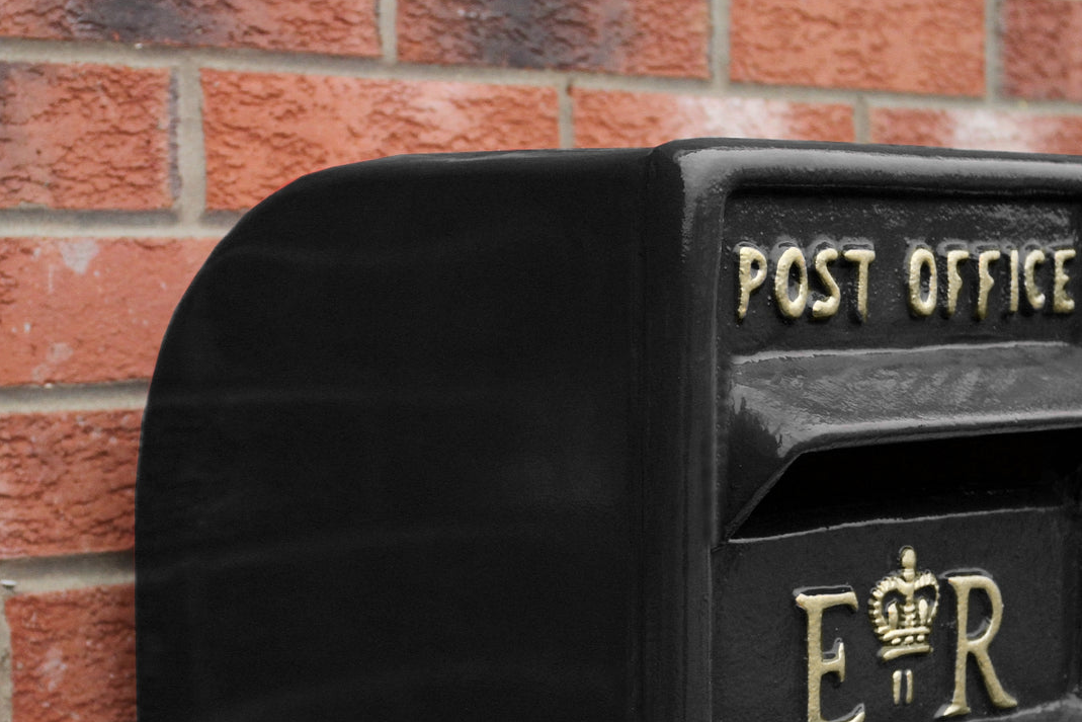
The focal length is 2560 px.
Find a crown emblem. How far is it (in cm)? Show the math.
Pixel: (904, 608)
Edge pixels: (897, 657), (912, 549)
Span in pixels = sqrt((912 - 897)**2 + (657 - 549)**2) = 109 px
True span ~ 4.1 cm
Distance from the camera = focal length * true span / span in pixels = 2560 * 4.1 / 109 = 96.3 cm
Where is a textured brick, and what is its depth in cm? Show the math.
Pixel: (352, 125)
Edge pixels: (204, 137), (556, 107)
Span in pixels = sqrt((556 - 204)**2 + (137 - 107)**2) = 353 px
True span ~ 16.7 cm
Distance from the camera = focal length * true span / span in pixels = 2560 * 16.7 / 353 = 121.1 cm
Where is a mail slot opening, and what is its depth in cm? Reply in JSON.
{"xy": [933, 477], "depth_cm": 98.7}
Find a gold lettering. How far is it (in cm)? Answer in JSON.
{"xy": [825, 666], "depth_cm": 93.7}
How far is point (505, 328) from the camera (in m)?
0.938
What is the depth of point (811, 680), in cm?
93.3
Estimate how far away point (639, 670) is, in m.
0.907
